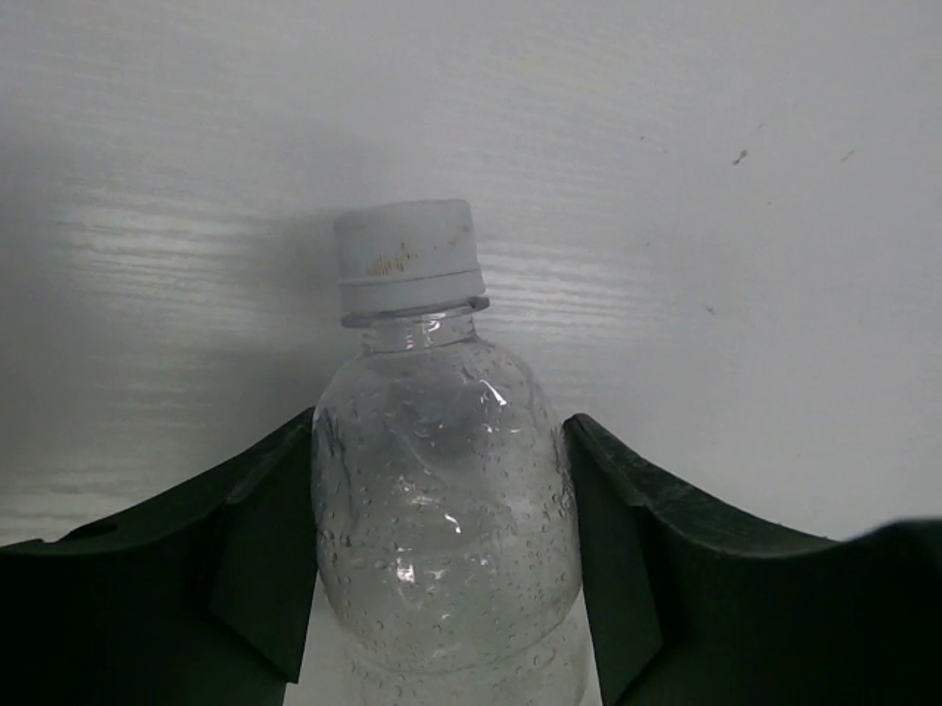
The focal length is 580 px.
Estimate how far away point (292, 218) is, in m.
0.156
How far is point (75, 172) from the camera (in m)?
0.140
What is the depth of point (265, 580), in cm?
9.6
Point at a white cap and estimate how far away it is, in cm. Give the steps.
Location: (406, 256)
Edge pixels: (401, 204), (415, 307)
Span in pixels = sqrt((415 - 401)^2 + (307 - 204)^2) = 104 px
Physical span ≈ 2.1 cm
Distance from the camera = focal length * physical span / span in pixels = 580 * 2.1 / 104 = 11.7 cm
